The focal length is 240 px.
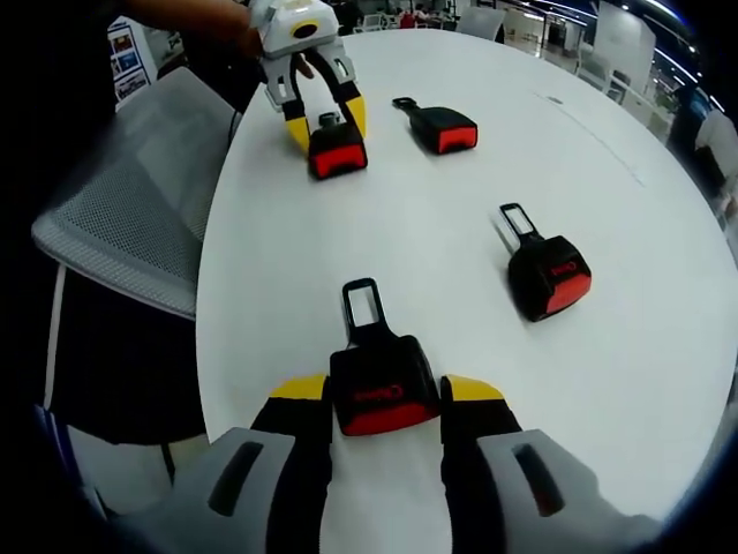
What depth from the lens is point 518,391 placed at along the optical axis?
11.4cm

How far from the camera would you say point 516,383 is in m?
0.12

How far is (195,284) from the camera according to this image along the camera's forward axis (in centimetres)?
19.3

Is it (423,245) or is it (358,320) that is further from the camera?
(423,245)

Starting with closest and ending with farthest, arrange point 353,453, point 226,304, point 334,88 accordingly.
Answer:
point 353,453 < point 226,304 < point 334,88

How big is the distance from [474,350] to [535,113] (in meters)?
0.38

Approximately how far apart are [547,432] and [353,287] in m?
0.16

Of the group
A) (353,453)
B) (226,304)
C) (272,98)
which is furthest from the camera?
(272,98)

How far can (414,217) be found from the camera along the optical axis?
0.595 ft

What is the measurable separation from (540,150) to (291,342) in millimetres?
320

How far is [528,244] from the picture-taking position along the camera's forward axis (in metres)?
0.14

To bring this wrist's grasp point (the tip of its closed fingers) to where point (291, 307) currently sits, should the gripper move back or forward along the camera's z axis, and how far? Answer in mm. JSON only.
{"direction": "forward", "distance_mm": 31}

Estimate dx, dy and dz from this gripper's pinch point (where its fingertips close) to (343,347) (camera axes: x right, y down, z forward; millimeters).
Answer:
(-24, -16, 15)

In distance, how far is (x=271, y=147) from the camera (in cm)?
26.8

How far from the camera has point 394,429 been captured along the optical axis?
0.10 metres

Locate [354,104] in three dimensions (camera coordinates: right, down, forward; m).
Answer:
(-0.024, -0.178, 0.217)

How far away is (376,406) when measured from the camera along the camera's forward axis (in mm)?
97

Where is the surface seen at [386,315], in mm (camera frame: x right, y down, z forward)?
(6, 27, 147)

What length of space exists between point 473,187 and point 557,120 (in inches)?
11.16

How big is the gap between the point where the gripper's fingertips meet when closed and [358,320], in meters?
0.04

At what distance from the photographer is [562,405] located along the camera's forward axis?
0.10m

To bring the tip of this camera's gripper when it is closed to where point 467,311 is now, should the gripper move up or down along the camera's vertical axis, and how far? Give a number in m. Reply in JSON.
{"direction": "up", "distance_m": 0.037}

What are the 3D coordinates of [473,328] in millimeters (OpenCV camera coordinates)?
(59, 35, 137)

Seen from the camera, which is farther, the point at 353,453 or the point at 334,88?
the point at 334,88

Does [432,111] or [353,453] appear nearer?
[353,453]

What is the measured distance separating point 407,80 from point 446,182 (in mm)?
313

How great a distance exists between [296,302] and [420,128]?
0.20 metres
